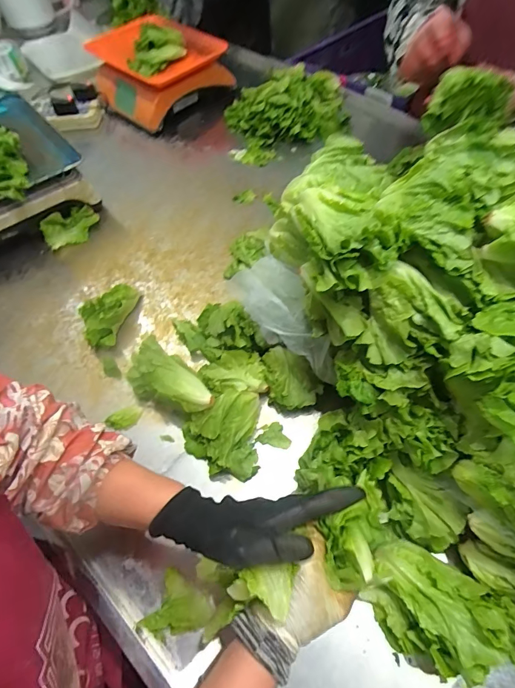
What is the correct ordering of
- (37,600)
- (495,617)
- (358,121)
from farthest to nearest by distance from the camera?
(358,121) → (495,617) → (37,600)

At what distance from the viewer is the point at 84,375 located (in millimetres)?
584

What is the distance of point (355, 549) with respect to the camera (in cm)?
31.2

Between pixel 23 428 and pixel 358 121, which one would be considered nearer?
pixel 23 428

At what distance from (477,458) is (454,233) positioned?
0.22m

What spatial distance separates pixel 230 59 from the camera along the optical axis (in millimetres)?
1026

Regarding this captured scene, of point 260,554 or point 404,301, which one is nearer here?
point 260,554

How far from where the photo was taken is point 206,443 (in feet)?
1.66

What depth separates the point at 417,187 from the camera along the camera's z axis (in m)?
0.39

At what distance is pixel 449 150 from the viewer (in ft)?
1.30

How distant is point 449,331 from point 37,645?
1.297 ft

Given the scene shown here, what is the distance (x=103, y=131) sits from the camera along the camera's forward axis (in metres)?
0.92

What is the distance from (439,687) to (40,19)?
5.443 ft

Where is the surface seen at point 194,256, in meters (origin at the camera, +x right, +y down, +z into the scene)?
(-0.117, -0.161, 0.703)

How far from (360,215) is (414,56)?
0.35 metres

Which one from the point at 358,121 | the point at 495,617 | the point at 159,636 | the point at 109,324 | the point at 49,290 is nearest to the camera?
the point at 495,617

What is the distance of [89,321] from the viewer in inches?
23.08

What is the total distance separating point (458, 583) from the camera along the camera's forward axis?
40.2cm

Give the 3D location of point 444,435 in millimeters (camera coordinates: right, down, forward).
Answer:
(195, 96, 395)

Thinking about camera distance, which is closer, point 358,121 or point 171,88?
point 171,88

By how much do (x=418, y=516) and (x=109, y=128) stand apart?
1.03m

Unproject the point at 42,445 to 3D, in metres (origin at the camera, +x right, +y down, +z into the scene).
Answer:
(-0.192, 0.091, 0.340)

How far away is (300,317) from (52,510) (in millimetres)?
328
